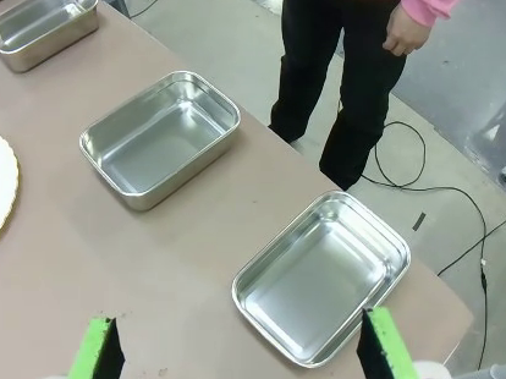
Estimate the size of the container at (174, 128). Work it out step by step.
Actual size ≈ 18.9 cm
Opposite edges: (105, 179), (218, 92)
Size in the image = √((218 − 105)² + (179 − 92)²) = 143 px
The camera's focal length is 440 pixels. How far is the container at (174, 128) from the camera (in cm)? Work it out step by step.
Depth = focal length × actual size ÷ size in the image = 440 × 18.9 ÷ 143 = 58.2 cm
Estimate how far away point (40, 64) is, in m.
0.671
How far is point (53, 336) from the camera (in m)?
0.465
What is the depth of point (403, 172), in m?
1.664
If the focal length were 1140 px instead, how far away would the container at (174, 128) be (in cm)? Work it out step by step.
Depth = focal length × actual size ÷ size in the image = 1140 × 18.9 ÷ 143 = 150.7 cm
